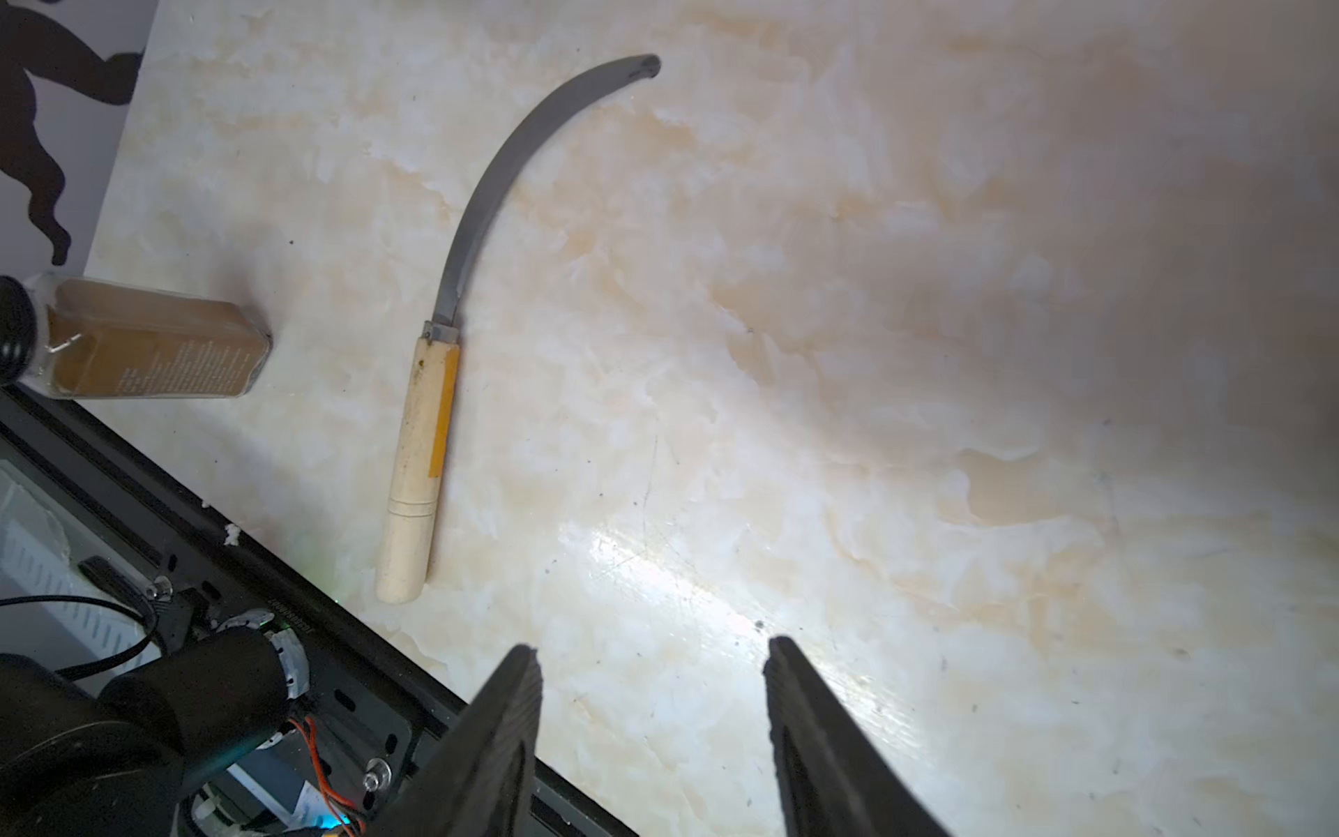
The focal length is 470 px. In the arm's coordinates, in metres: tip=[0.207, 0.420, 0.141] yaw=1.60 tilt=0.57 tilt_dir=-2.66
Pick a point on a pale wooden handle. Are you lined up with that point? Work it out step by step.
Pale wooden handle: pixel (420, 451)
Spot straight below the gripper: (731, 536)
Error right in the picture ~ -0.151 m
Error up in the picture ~ 0.035 m
Picture right, in the arm's axes = (cos(yaw), sin(yaw)) = (cos(1.60), sin(1.60)) = (-0.029, 1.000)
Picture up, in the arm's axes = (-sin(yaw), cos(yaw)) = (-1.000, -0.029)
Move = error right * picture right + error up * picture up = -0.151 * (-0.029, 1.000) + 0.035 * (-1.000, -0.029) = (-0.031, -0.152) m
Target = tip + move = (0.207, 0.420) + (-0.031, -0.152) = (0.176, 0.268) m
Length of the move = sqrt((-0.031)**2 + (-0.152)**2) = 0.155 m
Lined up (within 0.02 m)? 0.155 >= 0.02, so no
